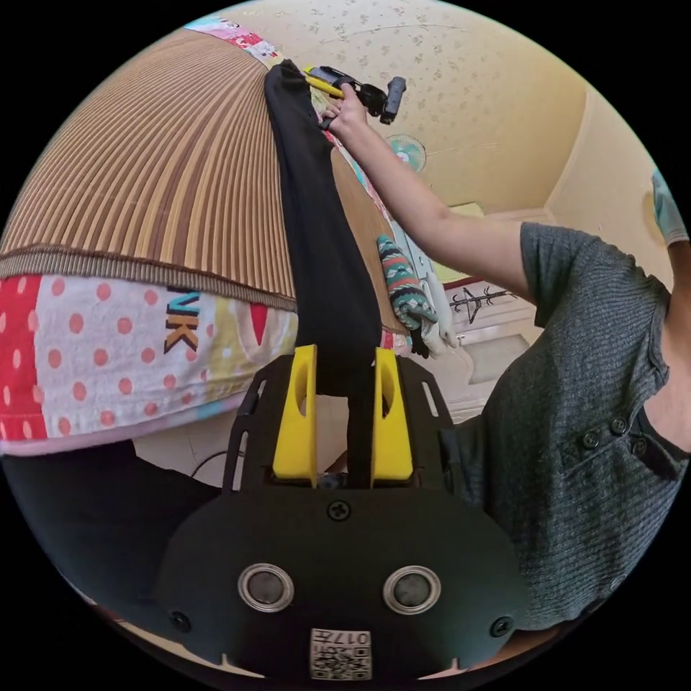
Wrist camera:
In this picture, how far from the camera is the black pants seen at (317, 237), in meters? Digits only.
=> 0.288
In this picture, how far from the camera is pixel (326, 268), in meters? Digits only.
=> 0.296
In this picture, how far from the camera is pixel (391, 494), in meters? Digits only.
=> 0.049
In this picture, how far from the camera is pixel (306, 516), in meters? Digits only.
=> 0.044
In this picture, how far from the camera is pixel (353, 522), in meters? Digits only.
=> 0.043
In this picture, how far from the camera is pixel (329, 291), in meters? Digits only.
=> 0.296
